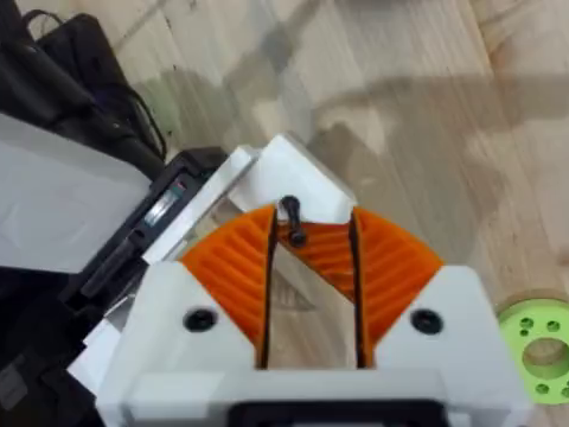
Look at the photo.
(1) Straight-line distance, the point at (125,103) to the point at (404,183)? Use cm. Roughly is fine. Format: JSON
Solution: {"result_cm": 26}
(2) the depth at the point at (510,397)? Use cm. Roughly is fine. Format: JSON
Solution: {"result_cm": 10}
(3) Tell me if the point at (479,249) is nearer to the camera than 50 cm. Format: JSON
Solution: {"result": true}
